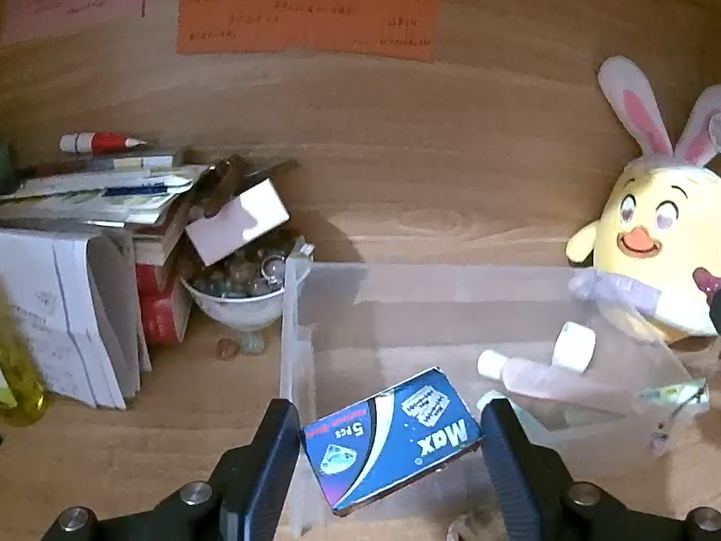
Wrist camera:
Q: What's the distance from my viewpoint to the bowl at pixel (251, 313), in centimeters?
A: 30.9 cm or so.
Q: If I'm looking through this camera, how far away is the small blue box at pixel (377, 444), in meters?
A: 0.115 m or so.
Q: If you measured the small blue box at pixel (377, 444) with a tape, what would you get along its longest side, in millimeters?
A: Probably 46 mm.
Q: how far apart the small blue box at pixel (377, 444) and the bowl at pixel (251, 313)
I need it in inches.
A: approx 8.6 in
